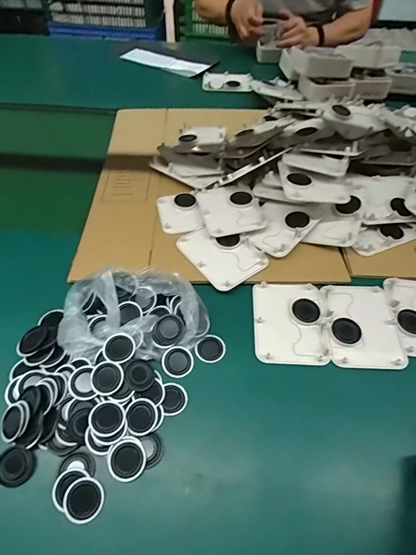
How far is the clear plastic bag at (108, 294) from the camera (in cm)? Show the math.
Edge pixels: (60, 321), (210, 323)
True size ≈ 19.9 cm
Size in the image = sqrt((210 - 60)^2 + (323 - 321)^2) = 150 px
Focal length ≈ 350 px
Distance = focal length * true size / size in the image = 350 * 19.9 / 150 = 46.4 cm
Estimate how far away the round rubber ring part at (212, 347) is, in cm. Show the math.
Edge pixels: (194, 349), (226, 349)
True size ≈ 4.1 cm
Size in the image = 226 - 194 = 32 px
Distance = focal length * true size / size in the image = 350 * 4.1 / 32 = 44.8 cm
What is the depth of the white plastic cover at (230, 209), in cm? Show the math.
Edge pixels: (202, 216), (259, 204)
True size ≈ 9.8 cm
Size in the image = sqrt((259 - 202)^2 + (216 - 204)^2) = 58 px
Distance = focal length * true size / size in the image = 350 * 9.8 / 58 = 59.1 cm
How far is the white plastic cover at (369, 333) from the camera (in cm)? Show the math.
Edge pixels: (321, 289), (407, 366)
True size ≈ 15.8 cm
Size in the image = sqrt((407 - 321)^2 + (366 - 289)^2) = 115 px
Distance = focal length * true size / size in the image = 350 * 15.8 / 115 = 48.1 cm
